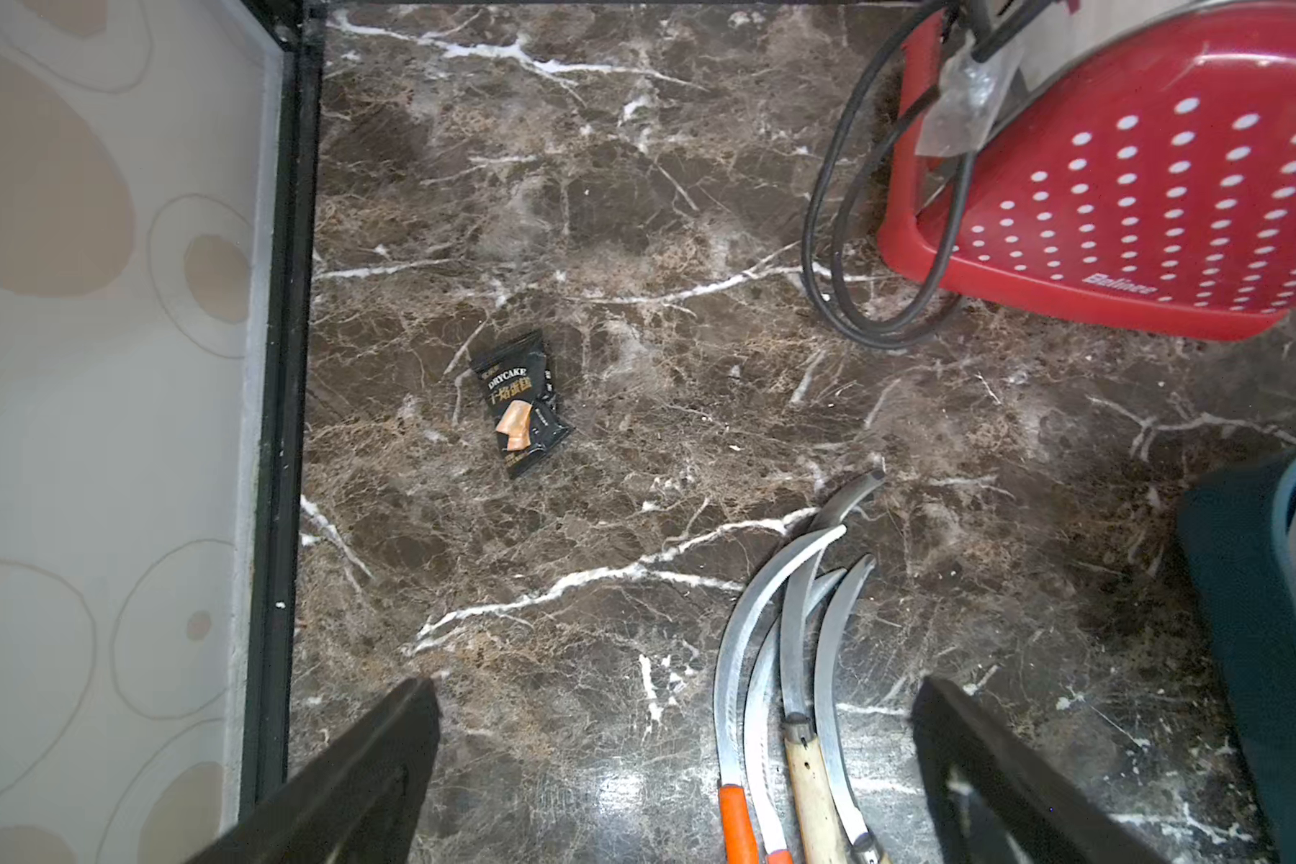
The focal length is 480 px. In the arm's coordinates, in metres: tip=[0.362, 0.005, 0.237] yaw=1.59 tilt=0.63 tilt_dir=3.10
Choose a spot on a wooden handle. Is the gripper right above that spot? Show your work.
Wooden handle: pixel (824, 826)
Where the gripper would land: (664, 569)
Gap right in the picture ≈ 0.093 m
Gap up in the picture ≈ -0.136 m
Picture right, in the arm's axes = (cos(yaw), sin(yaw)) = (cos(1.59), sin(1.59)) = (-0.019, 1.000)
Picture up, in the arm's axes = (-sin(yaw), cos(yaw)) = (-1.000, -0.019)
Move = gap right · picture right + gap up · picture up = 0.093 · (-0.019, 1.000) + (-0.136) · (-1.000, -0.019) = (0.134, 0.096) m
Goal = tip + move = (0.362, 0.005) + (0.134, 0.096) = (0.496, 0.101) m
Distance to move = √(0.134² + 0.096²) = 0.165 m
Lined up (within 0.02 m)? 0.165 ≥ 0.02, so no
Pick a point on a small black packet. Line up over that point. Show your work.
Small black packet: pixel (512, 370)
Where the gripper would land: (664, 569)
Gap right in the picture ≈ -0.098 m
Gap up in the picture ≈ 0.121 m
Picture right, in the arm's axes = (cos(yaw), sin(yaw)) = (cos(1.59), sin(1.59)) = (-0.019, 1.000)
Picture up, in the arm's axes = (-sin(yaw), cos(yaw)) = (-1.000, -0.019)
Move = gap right · picture right + gap up · picture up = -0.098 · (-0.019, 1.000) + 0.121 · (-1.000, -0.019) = (-0.119, -0.100) m
Goal = tip + move = (0.362, 0.005) + (-0.119, -0.100) = (0.243, -0.095) m
Distance to move = √((-0.119)² + (-0.100)²) = 0.155 m
Lined up already (within 0.02 m)? 0.155 ≥ 0.02, so no
